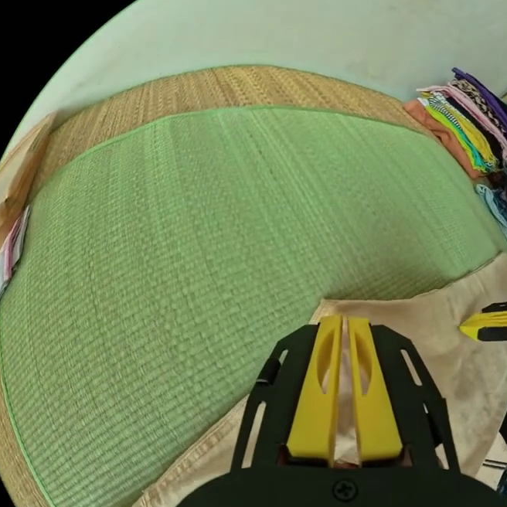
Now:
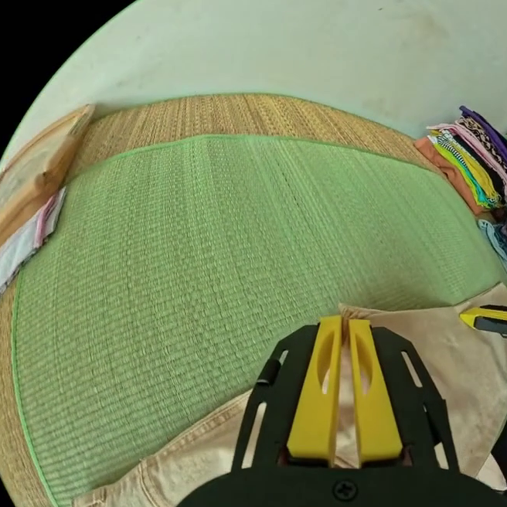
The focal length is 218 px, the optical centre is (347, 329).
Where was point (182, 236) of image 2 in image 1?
[145, 235]
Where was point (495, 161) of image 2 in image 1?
[492, 125]
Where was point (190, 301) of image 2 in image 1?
[159, 310]
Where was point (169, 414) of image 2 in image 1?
[158, 439]
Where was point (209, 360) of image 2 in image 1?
[187, 375]
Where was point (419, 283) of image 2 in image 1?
[418, 257]
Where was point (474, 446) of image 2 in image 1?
[482, 429]
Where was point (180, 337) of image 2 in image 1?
[154, 353]
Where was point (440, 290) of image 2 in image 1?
[440, 263]
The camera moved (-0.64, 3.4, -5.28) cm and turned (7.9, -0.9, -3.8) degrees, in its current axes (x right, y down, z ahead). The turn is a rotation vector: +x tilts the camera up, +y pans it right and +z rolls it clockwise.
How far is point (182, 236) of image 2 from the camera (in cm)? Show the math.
Match in image 1: (145, 235)
Lens distortion: too large to triangulate
Estimated depth ≈ 32.4 cm
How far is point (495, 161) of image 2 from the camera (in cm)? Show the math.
Match in image 1: (492, 125)
Lens distortion: too large to triangulate
Estimated depth ≈ 86.5 cm
